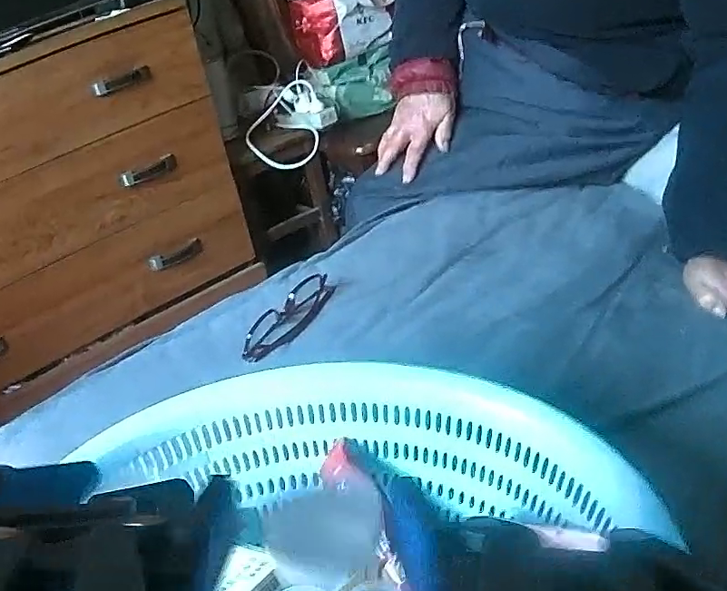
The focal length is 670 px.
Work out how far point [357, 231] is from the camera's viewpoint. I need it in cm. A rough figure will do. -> The depth is 87 centimetres.
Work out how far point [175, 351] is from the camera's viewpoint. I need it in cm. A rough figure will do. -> The depth is 68 centimetres.
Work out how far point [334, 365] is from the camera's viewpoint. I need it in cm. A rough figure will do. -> The depth is 44 centimetres.
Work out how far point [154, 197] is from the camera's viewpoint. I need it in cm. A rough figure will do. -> The depth is 129 centimetres.
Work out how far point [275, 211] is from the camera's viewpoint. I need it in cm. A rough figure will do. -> The depth is 162 centimetres.
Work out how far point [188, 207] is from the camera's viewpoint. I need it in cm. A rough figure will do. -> The depth is 134 centimetres.
